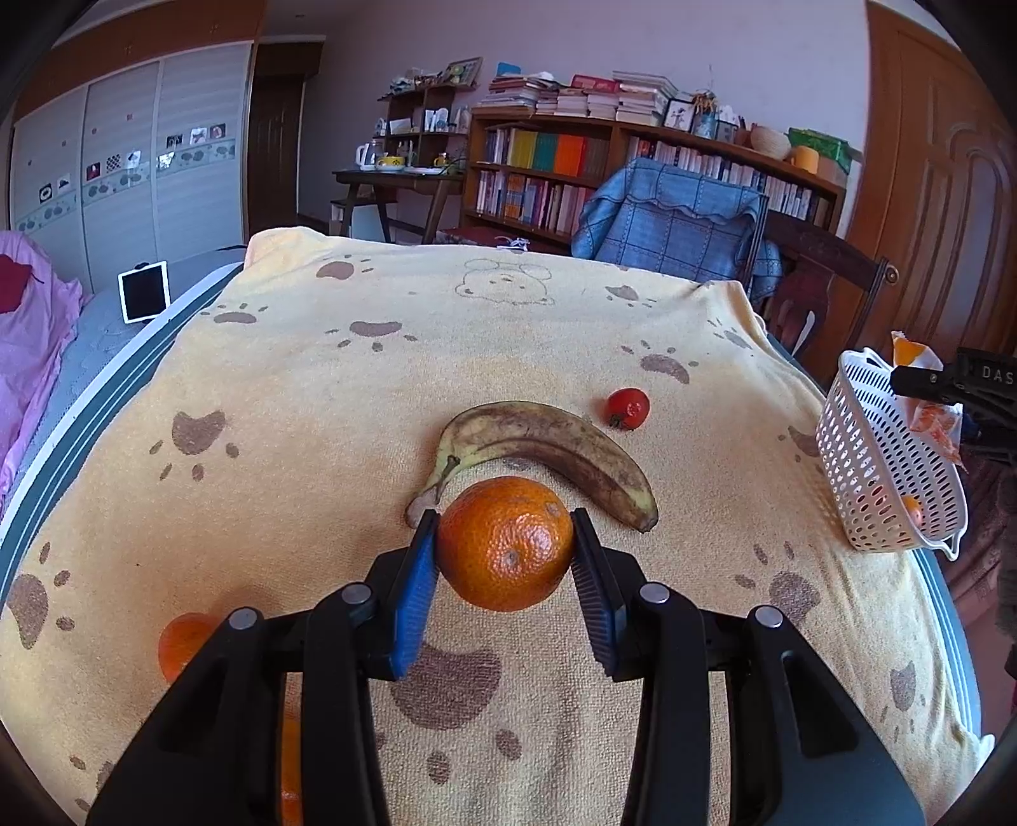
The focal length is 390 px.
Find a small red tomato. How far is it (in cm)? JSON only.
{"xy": [628, 408], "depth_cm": 23.6}
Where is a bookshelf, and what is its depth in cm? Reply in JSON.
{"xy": [573, 172], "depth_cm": 136.6}
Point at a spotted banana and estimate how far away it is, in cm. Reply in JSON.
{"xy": [547, 445], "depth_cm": 20.1}
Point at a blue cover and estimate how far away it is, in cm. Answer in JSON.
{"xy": [674, 216], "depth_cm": 95.8}
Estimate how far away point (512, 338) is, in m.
0.305
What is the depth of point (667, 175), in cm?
91.7
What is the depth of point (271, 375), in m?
0.232
